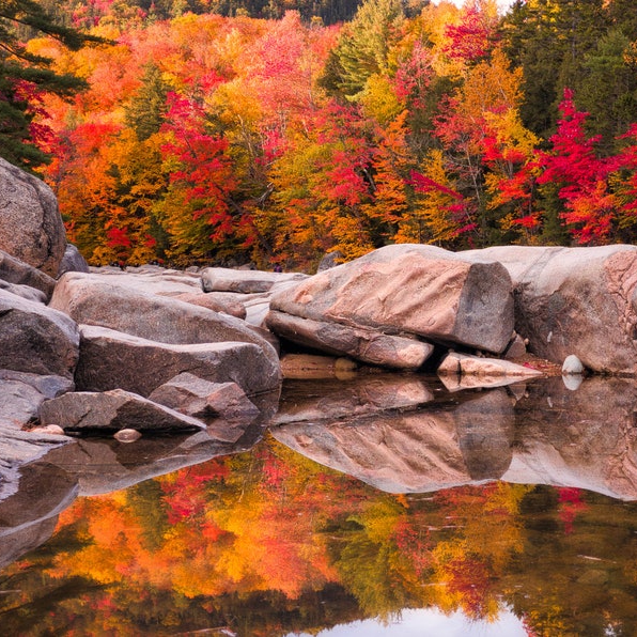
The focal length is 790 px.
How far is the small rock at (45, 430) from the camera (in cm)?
748.4
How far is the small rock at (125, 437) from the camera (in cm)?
760.5
